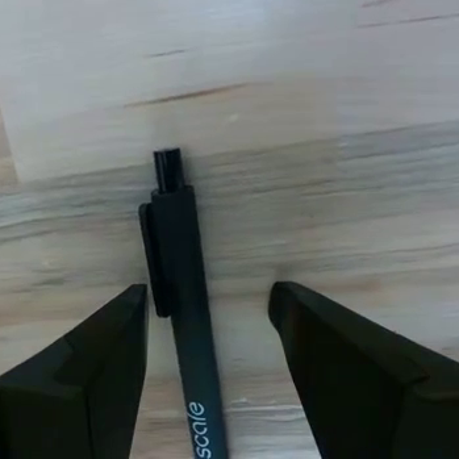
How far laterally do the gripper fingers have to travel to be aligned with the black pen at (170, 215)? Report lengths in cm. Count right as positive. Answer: -1.1
